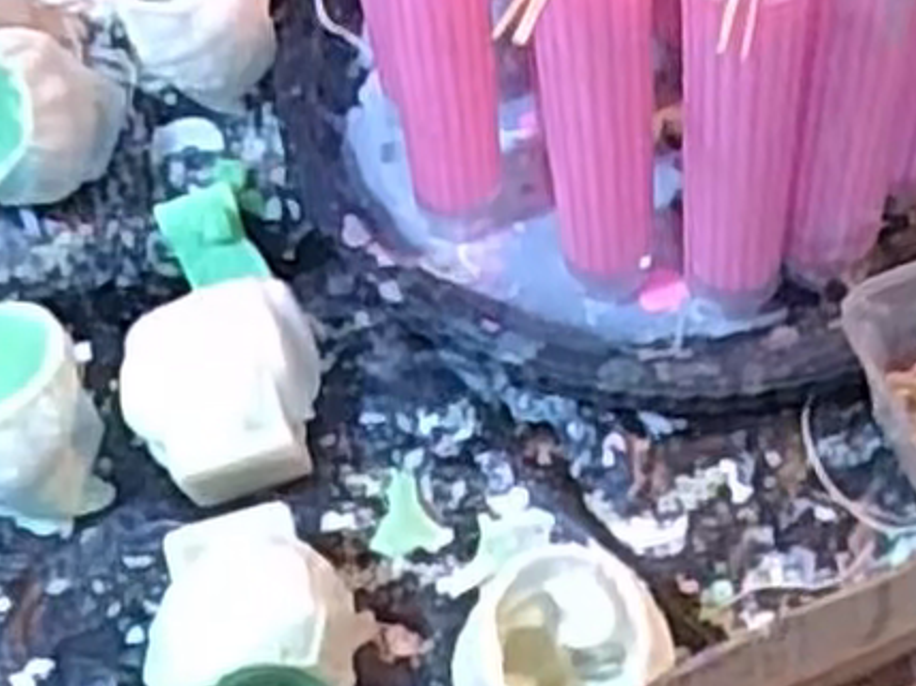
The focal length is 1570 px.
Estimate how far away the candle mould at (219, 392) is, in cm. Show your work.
Edge pixels: (219, 284), (219, 507)
Real size ≈ 9.3 cm
Size in the image = 507 − 284 = 223 px
Depth = focal length × real size / size in the image = 1570 × 9.3 / 223 = 65.5 cm
